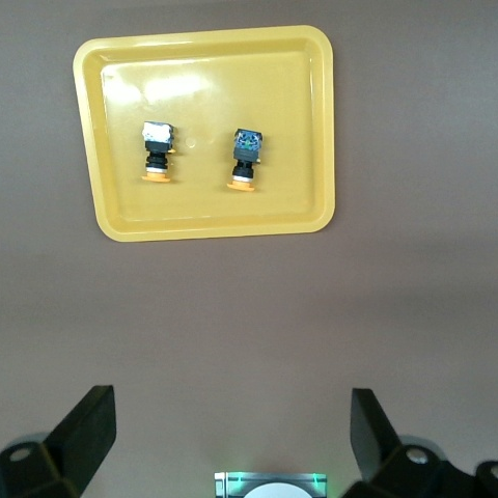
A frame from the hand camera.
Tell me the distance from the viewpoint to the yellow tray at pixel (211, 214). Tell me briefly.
The yellow tray at pixel (211, 214) is at a depth of 59.0 cm.

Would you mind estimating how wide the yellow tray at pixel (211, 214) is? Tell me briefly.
The yellow tray at pixel (211, 214) measures 33.7 cm across.

